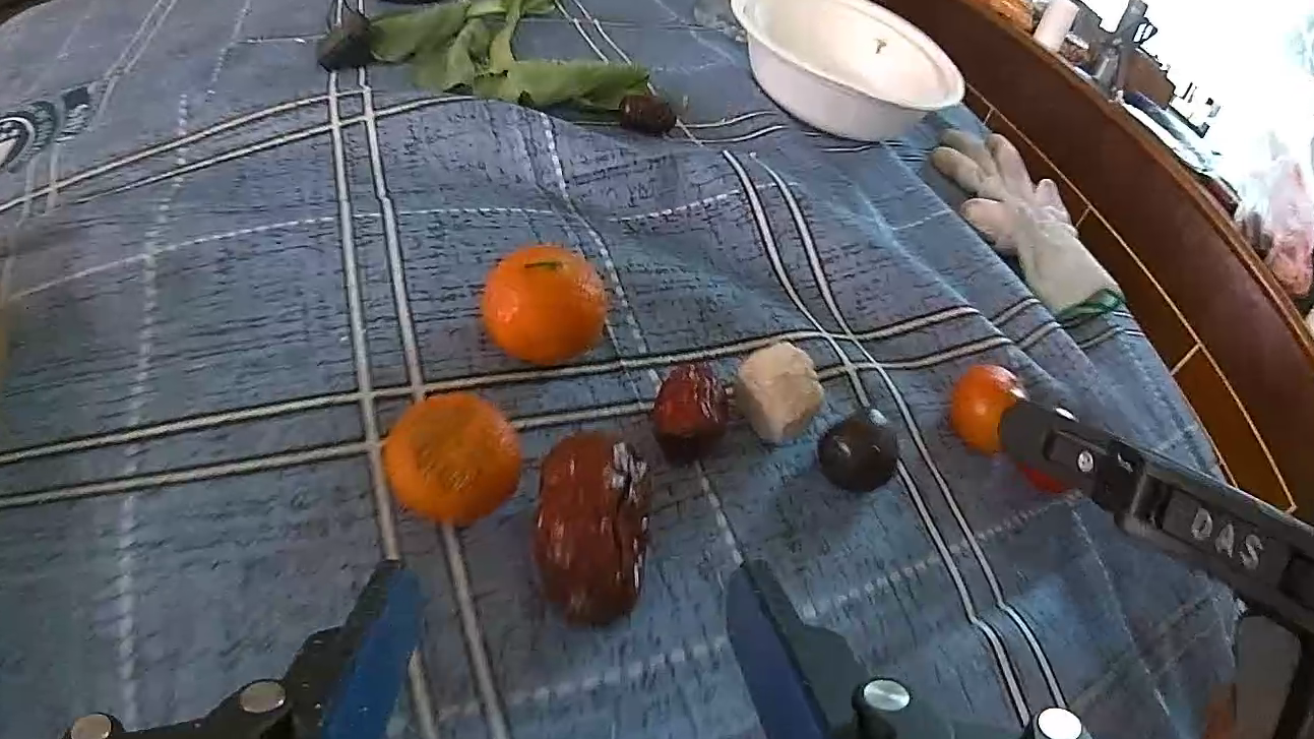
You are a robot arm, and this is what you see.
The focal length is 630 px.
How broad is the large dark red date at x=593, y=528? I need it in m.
0.025 metres
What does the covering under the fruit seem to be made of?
It seems to be made of woven fabric.
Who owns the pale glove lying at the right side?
I can't tell from the photo who owns the glove.
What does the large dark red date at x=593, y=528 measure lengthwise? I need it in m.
0.044 metres
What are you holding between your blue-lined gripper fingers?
Nothing, they're open and empty.
